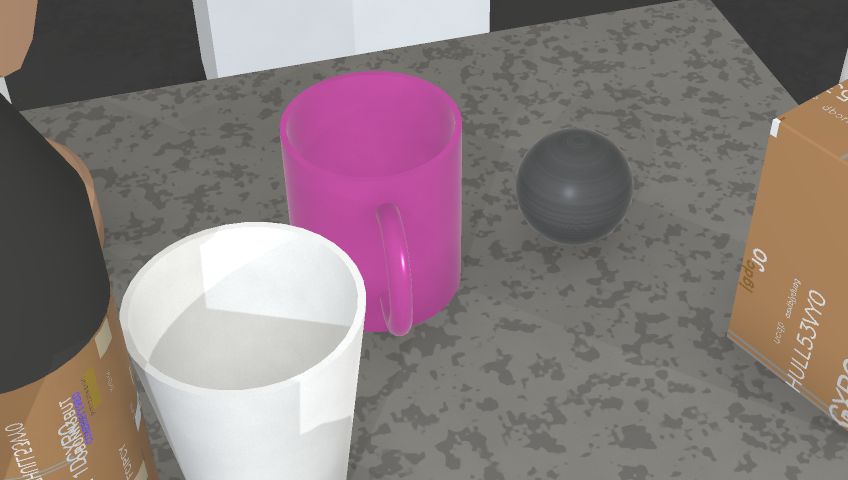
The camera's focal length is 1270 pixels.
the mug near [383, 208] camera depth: 21 inches
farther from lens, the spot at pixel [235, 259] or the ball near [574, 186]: The ball near [574, 186]
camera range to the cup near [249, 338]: 20 inches
